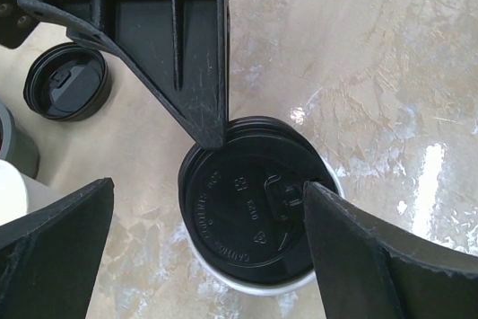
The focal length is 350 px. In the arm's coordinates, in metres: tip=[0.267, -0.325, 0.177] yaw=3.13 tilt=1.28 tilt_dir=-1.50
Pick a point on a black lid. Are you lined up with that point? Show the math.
Black lid: pixel (239, 190)
Going straight down, the gripper lands at: (232, 215)
Gap right in the image ≈ 0.005 m
Gap up in the image ≈ 0.012 m
Image right, in the arm's axes = (cos(yaw), sin(yaw)) = (cos(3.13), sin(3.13)) = (-1.000, 0.012)
Image up, in the arm's axes = (-sin(yaw), cos(yaw)) = (-0.012, -1.000)
Move = gap right × image right + gap up × image up = 0.005 × (-1.000, 0.012) + 0.012 × (-0.012, -1.000) = (-0.005, -0.012) m
Goal = tip + move = (0.267, -0.325) + (-0.005, -0.012) = (0.262, -0.337) m
Length of the move = √((-0.005)² + (-0.012)²) = 0.013 m
Lined up (within 0.02 m)? 0.013 < 0.02, so yes
